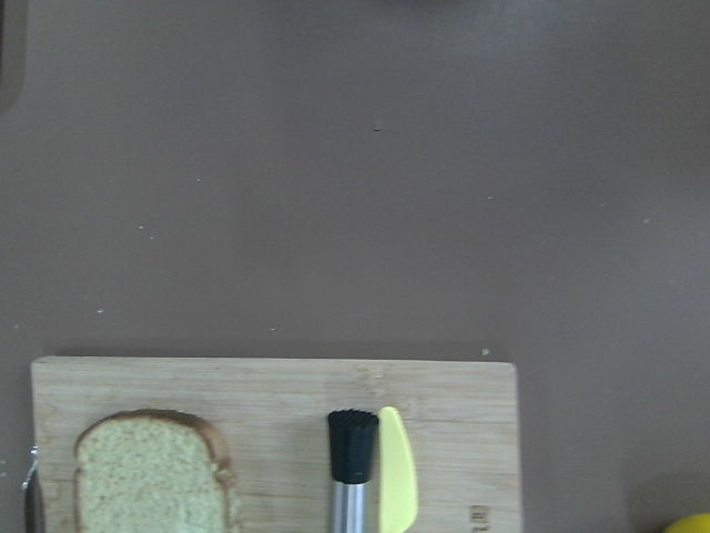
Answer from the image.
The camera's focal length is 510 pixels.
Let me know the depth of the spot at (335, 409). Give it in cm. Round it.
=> about 33 cm
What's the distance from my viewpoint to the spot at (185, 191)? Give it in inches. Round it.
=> about 14 in
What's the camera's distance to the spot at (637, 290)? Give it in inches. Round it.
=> about 12 in
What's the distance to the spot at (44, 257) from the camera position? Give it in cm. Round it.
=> about 38 cm
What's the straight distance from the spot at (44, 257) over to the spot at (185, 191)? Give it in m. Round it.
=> about 0.12 m
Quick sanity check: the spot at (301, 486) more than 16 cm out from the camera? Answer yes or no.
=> yes
